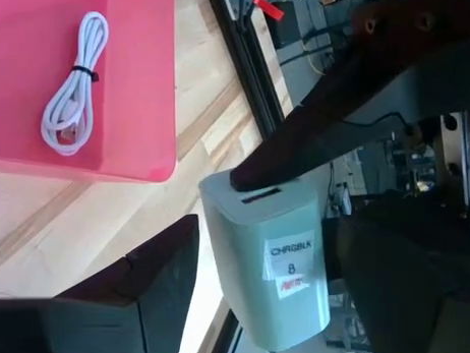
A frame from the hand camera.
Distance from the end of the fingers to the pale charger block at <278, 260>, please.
About 21 millimeters straight-line.
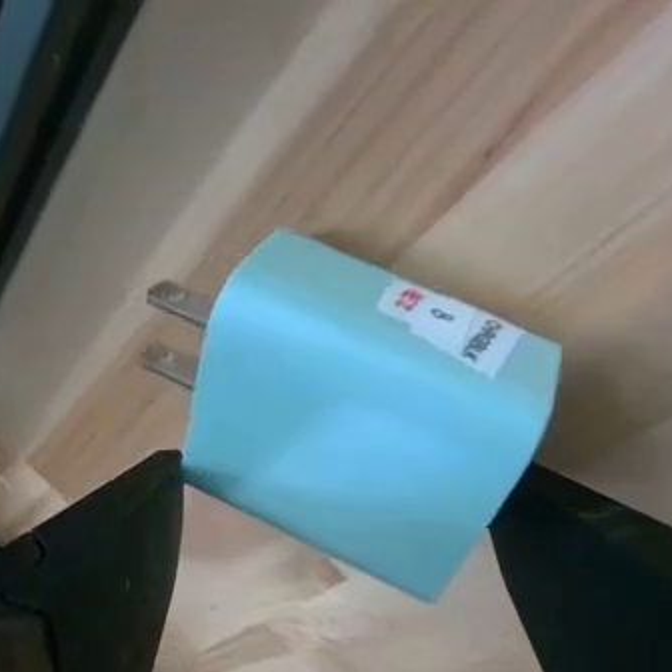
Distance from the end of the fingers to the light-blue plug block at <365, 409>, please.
About 28 millimeters straight-line.
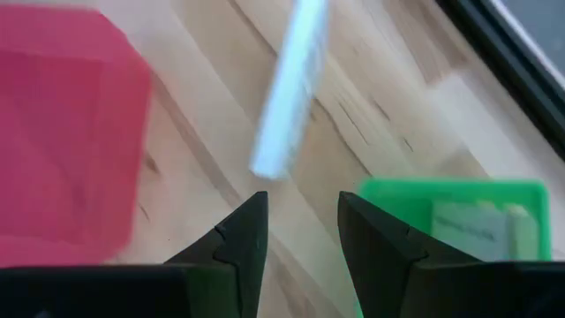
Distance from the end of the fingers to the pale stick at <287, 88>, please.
About 75 millimeters straight-line.
